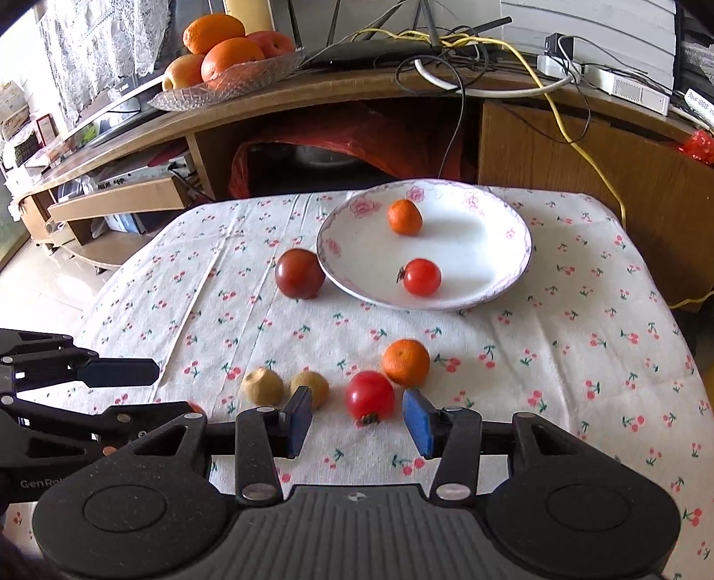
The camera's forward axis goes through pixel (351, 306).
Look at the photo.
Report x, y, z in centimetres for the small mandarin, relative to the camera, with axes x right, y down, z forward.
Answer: (4.2, -9.0, 29.4)
